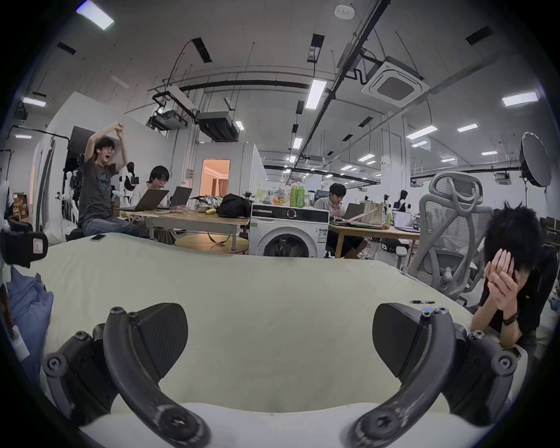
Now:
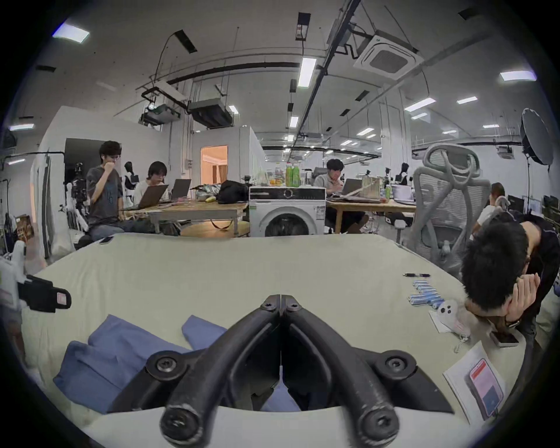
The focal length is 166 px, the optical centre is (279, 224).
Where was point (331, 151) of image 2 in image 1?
[330, 175]
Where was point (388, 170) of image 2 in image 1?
[386, 196]
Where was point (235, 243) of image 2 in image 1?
[235, 259]
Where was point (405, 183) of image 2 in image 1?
[403, 210]
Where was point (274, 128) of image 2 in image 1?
[277, 148]
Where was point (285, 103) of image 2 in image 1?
[290, 124]
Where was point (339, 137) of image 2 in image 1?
[339, 161]
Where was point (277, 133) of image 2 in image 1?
[279, 153]
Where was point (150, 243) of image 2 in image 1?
[144, 249]
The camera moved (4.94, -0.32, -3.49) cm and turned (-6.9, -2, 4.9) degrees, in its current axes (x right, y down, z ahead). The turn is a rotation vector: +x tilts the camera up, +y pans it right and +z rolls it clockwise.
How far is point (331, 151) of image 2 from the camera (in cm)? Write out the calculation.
In image 1: (330, 175)
Lens distortion: too large to triangulate
Depth ~ 726.5 cm
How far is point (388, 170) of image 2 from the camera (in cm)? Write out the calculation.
In image 1: (386, 196)
Lens distortion: too large to triangulate
Depth ~ 423.5 cm
